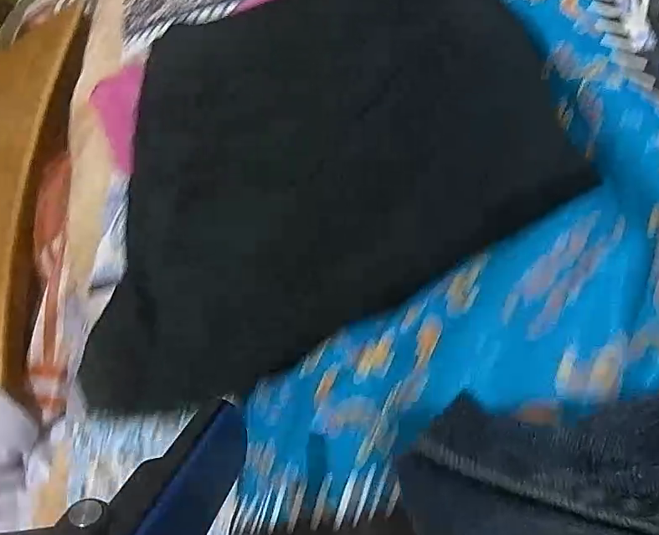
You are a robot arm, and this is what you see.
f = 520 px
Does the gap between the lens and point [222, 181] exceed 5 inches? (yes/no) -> yes
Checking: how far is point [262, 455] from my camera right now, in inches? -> That's 7.6 inches.
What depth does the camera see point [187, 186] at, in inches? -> About 10.2 inches.
